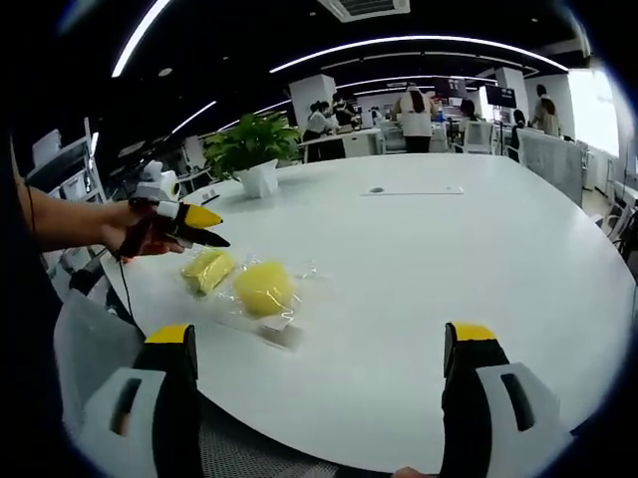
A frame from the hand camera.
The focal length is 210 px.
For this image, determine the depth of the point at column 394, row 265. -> Depth: 305 millimeters.
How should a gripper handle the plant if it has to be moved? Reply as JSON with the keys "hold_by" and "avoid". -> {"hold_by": "the pot, kept upright", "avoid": "pulling on the leaves"}
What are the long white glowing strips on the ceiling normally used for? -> Lighting the room
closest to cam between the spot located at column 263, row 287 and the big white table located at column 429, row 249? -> The spot located at column 263, row 287, it seems.
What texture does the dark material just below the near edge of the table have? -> It has a fine, mesh-like texture.
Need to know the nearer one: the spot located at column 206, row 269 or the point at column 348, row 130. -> Should be the spot located at column 206, row 269.
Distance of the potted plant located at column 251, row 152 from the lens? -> Depth: 689 millimeters.
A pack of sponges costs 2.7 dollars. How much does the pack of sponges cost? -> The pack of sponges costs 2.7 dollars.
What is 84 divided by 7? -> 84 divided by 7 is 12.
